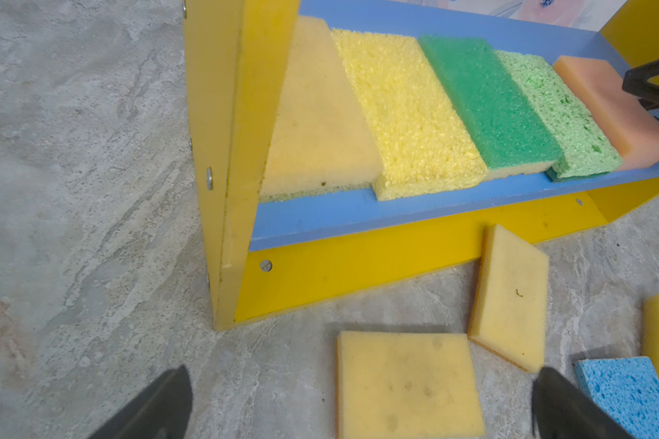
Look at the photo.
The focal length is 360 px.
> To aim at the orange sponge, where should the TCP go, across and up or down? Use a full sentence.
Aiming the tool tip at the orange sponge without moving forward requires 21.4cm right and 0.7cm up.
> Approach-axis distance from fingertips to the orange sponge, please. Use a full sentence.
The approach-axis offset between the TCP and the orange sponge is 22.5cm.
